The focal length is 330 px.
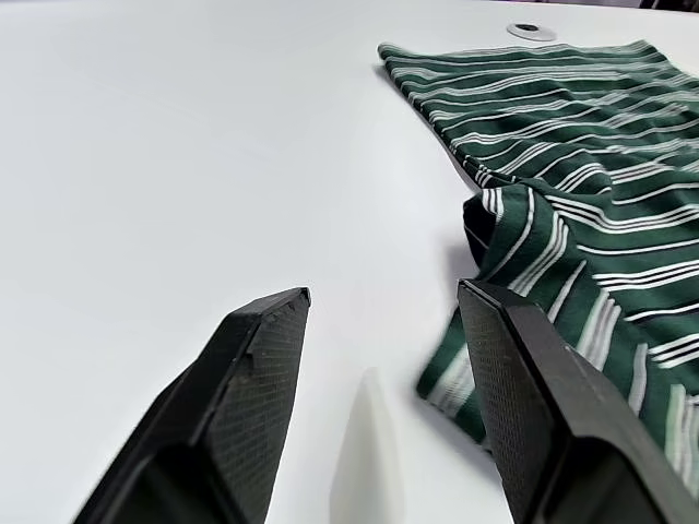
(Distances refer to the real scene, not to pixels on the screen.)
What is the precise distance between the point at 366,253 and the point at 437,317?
0.053 meters

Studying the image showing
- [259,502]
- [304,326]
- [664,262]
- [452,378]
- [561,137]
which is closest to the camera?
[259,502]

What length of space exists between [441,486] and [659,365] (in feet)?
0.392

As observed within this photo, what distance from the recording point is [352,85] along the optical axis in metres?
0.306

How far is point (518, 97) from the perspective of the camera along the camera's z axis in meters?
0.302

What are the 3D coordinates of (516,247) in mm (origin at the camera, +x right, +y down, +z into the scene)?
(74, -16, 158)

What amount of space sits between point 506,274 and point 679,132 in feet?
0.906

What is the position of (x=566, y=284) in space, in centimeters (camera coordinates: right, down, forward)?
(9.8, 0.2, 15.9)

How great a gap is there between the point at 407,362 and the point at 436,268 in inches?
2.29

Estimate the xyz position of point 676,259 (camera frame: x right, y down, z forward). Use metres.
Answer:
(0.187, -0.012, 0.195)

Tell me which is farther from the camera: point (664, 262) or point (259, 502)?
point (664, 262)

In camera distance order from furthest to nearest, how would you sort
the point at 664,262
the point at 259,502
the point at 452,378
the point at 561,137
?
1. the point at 561,137
2. the point at 664,262
3. the point at 452,378
4. the point at 259,502

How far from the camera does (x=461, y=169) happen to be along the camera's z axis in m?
0.245

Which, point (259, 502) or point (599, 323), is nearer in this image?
point (259, 502)

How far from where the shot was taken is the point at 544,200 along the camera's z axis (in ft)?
0.538

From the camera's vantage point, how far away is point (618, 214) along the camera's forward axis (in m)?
0.215

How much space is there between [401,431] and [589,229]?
0.551ft

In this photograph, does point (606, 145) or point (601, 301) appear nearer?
point (601, 301)

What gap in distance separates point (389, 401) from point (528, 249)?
96mm

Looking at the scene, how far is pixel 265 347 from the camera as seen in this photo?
70 millimetres

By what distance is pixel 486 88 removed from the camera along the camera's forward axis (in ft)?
1.001

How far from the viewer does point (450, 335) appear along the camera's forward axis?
15.7 cm

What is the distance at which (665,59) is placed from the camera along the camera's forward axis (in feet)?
1.274
